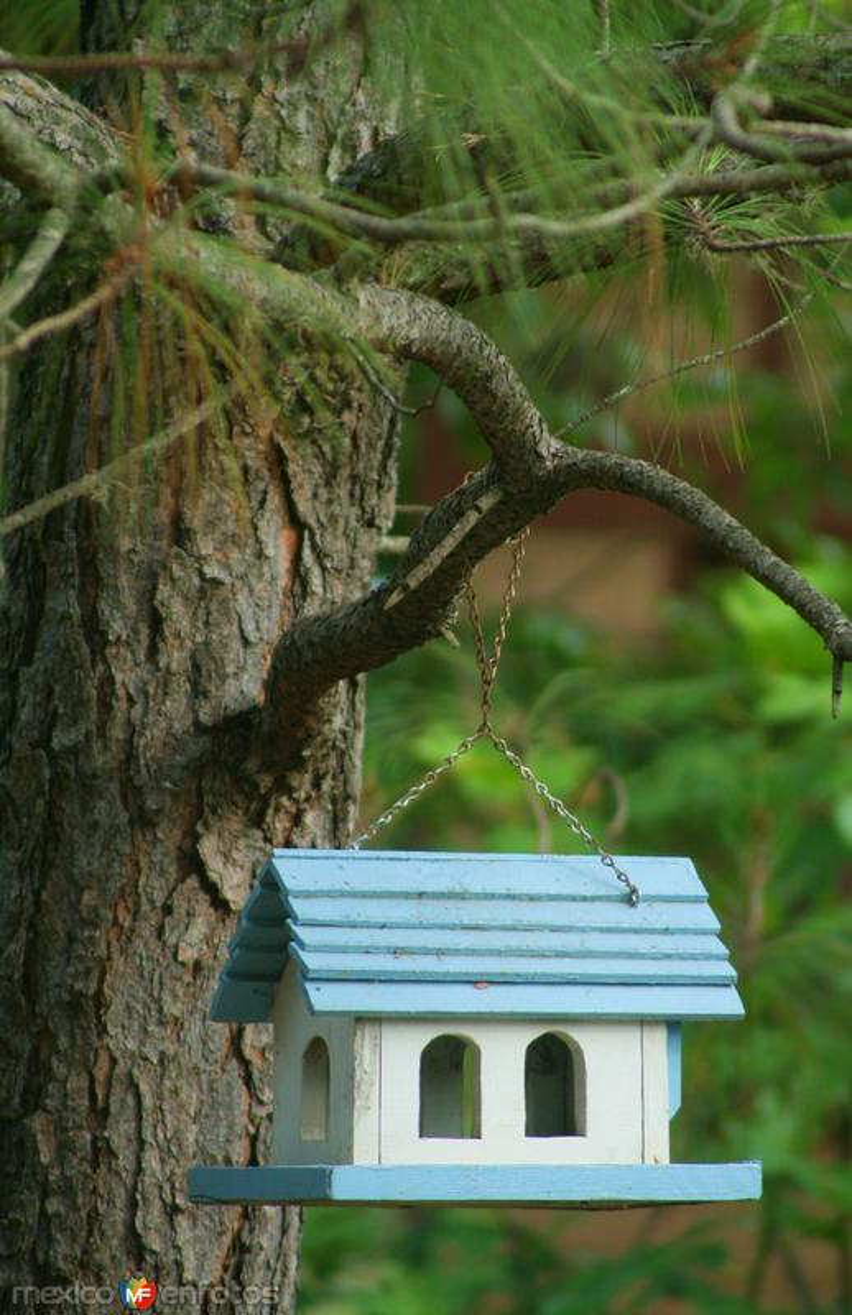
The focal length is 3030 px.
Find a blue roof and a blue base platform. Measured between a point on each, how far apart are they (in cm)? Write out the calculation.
Blue roof: at (479, 939), depth ~ 158.2 cm
Blue base platform: at (481, 1185), depth ~ 151.1 cm
Difference in the image plane ~ 11.6 cm
Depth difference = 158.2 - 151.1 = 7.1 cm
Total distance = sqrt(difference in the image plane**2 + depth difference**2) = sqrt(11.6**2 + 7.1**2) = 13.6 cm
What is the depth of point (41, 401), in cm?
180.0
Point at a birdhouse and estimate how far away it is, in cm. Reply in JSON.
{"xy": [476, 1028], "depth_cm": 159.4}
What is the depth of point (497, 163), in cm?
157.0
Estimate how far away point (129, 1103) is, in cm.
171.6
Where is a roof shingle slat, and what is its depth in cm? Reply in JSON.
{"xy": [513, 968], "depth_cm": 158.2}
